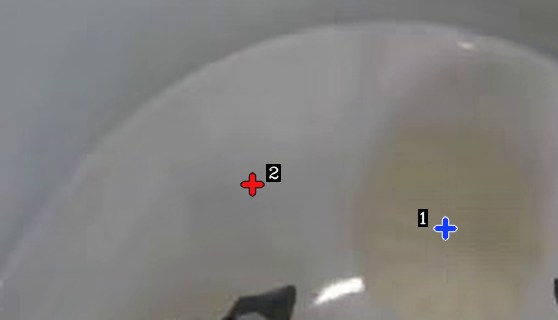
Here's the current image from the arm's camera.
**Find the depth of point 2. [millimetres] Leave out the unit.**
257

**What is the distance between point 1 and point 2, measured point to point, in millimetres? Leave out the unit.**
82

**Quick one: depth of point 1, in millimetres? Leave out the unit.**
263

